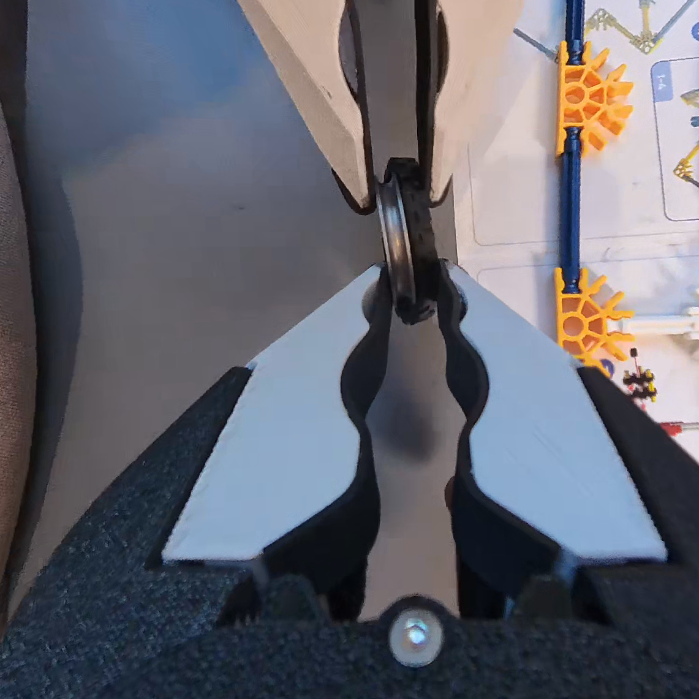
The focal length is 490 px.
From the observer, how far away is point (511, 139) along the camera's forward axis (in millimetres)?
156

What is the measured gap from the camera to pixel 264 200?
0.17 meters

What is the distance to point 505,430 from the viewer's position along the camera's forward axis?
79mm

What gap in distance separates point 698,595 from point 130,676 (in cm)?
6.3

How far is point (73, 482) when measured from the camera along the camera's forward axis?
0.19m

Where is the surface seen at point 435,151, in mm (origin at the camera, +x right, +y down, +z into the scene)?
(22, -50, 117)

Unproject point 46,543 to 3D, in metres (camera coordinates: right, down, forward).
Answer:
(-0.098, 0.063, 0.188)

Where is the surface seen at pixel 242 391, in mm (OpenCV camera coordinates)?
(-18, 7, 93)

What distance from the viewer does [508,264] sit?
6.16 inches

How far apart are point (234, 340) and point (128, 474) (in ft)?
0.32

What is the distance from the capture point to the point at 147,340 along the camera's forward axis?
0.598 ft

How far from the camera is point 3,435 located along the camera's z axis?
169 millimetres

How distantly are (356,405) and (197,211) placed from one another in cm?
12.1

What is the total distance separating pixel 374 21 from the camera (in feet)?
0.54

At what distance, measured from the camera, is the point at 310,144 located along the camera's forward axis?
0.560ft

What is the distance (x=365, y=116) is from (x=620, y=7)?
11.1 centimetres
